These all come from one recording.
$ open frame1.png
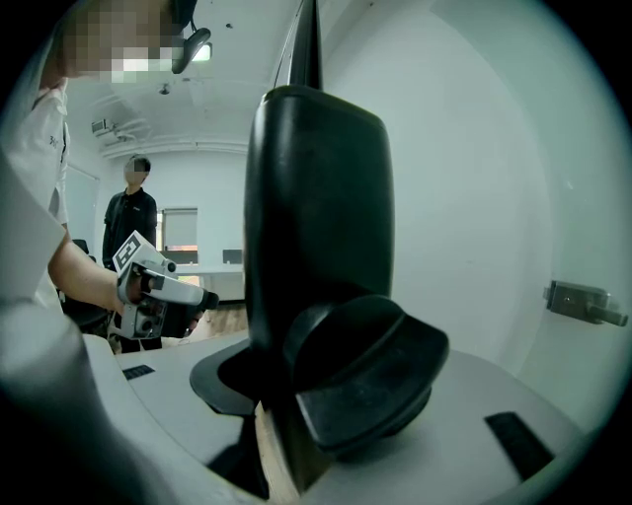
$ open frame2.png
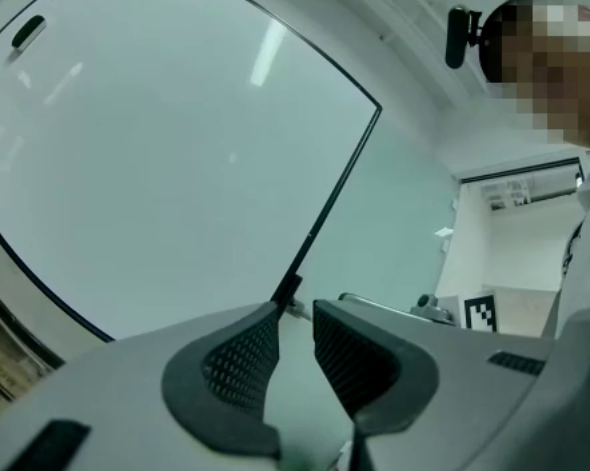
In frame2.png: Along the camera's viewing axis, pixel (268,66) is 41.5 centimeters out.
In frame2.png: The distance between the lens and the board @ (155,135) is 33.3 centimeters.
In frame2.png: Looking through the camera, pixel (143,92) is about 30.8 centimeters away.
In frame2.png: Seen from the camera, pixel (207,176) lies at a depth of 38.4 centimeters.
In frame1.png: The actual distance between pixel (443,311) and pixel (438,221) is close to 29.9 centimeters.
